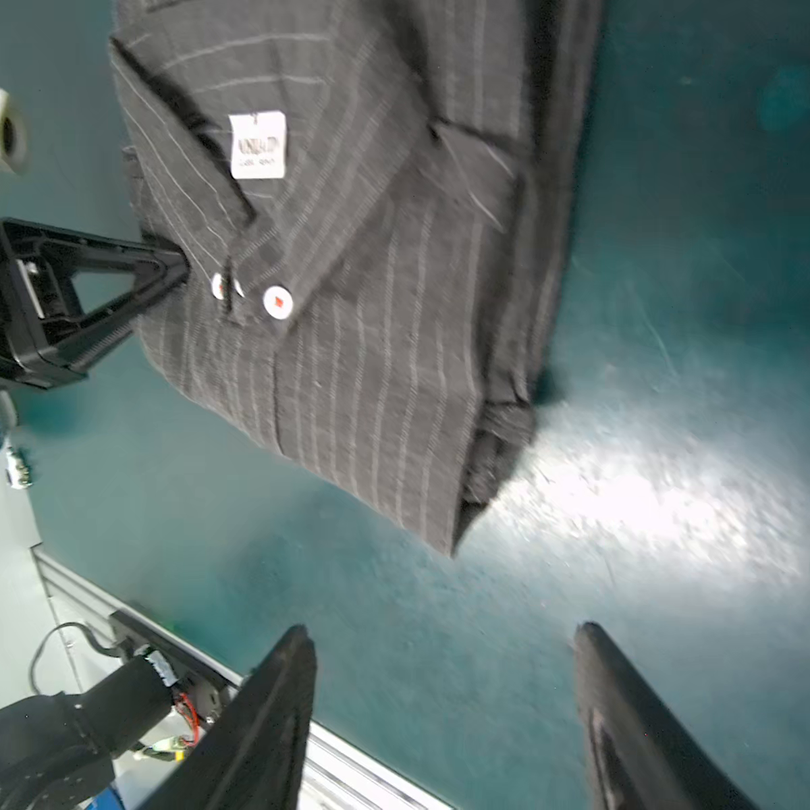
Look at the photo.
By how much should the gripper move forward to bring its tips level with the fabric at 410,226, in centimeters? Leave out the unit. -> 10.1
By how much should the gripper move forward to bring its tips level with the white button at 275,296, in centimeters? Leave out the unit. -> 12.7
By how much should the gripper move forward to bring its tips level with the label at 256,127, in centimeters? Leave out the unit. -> 14.5
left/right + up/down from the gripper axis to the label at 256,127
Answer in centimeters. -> 6.6 left / 9.5 up
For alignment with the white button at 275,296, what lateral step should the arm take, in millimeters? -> 62 left
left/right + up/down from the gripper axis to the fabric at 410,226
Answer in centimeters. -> 0.4 left / 6.5 up
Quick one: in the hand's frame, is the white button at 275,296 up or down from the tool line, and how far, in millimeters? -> 36 up
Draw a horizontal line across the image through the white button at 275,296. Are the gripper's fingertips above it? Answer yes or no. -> no
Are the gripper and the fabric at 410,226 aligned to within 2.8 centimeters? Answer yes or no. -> no
